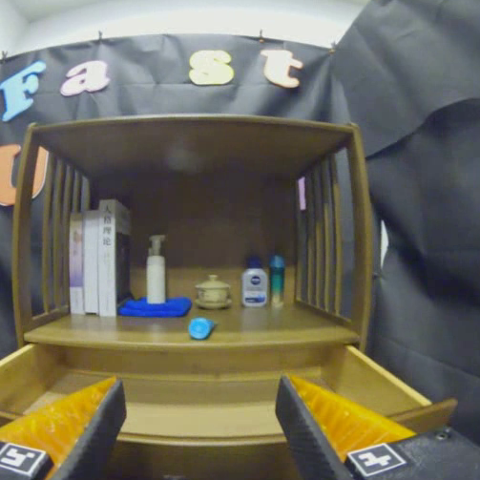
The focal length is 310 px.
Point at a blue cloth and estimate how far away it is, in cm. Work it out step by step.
Pixel: (175, 307)
Endpoints: (118, 310), (190, 306)
Size in pixels = √((190 − 118)² + (310 − 306)²) = 72 px
Actual size ≈ 15.1 cm
Depth = focal length × actual size / size in pixels = 310 × 15.1 / 72 = 65.0 cm
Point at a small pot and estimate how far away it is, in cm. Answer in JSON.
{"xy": [213, 293], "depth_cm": 69.5}
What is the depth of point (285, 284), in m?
0.771
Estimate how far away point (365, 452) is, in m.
0.065
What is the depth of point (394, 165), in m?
0.873
